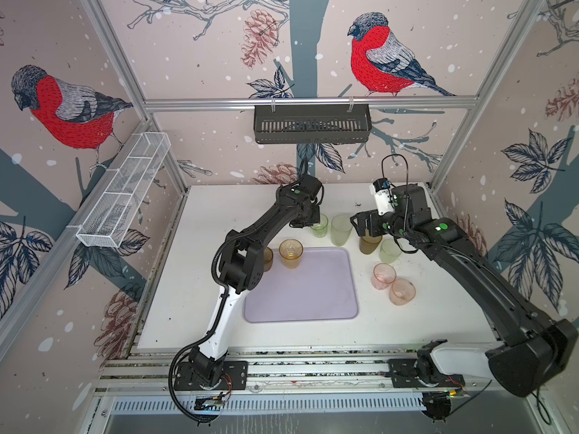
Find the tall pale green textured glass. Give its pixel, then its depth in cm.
(340, 229), 93.1 cm
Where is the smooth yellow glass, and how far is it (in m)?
(291, 250), 0.981 m
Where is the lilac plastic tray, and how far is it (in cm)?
(304, 284), 91.7 cm
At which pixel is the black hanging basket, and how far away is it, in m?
(331, 123), 1.077 m
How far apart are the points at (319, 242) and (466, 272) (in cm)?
59.1
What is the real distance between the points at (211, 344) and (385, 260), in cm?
64.7
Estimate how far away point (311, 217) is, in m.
0.883
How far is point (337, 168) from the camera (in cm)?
120.8
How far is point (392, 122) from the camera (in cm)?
103.4
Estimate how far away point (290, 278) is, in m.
0.925
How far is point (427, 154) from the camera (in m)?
1.149
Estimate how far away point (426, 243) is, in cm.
52.2
